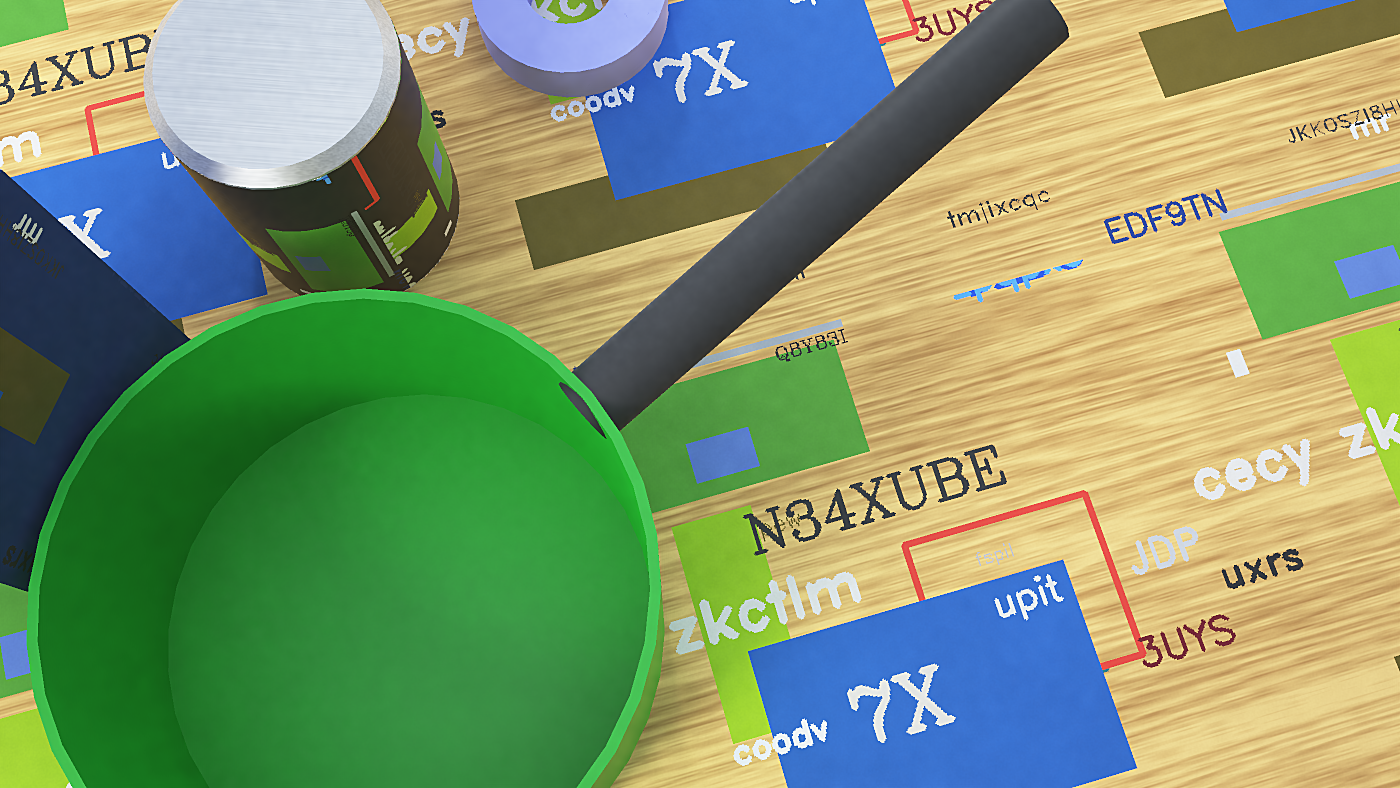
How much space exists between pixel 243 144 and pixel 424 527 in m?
0.143

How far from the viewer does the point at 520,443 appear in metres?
0.507

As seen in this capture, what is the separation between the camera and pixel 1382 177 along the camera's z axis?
1.750 feet

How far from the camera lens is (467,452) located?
507mm

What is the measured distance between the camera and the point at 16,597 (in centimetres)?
50.0

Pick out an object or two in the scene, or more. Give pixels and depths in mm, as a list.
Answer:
- pot (417, 511): 502 mm

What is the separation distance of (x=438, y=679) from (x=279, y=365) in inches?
4.46

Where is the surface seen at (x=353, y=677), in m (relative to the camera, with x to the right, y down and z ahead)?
(-0.112, 0.092, 0.487)

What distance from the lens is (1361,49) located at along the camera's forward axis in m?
0.547

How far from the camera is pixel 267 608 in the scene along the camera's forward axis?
49.4 cm

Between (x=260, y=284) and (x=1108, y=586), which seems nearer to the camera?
(x=1108, y=586)

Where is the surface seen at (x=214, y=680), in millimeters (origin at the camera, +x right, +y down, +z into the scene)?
(-157, 93, 488)

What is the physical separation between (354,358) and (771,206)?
0.145 m

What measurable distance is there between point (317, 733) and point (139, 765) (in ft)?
0.203

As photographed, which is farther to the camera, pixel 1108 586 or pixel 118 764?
pixel 1108 586

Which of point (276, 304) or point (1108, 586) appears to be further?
point (1108, 586)

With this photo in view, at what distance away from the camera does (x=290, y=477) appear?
50.5 cm

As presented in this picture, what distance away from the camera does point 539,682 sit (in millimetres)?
486
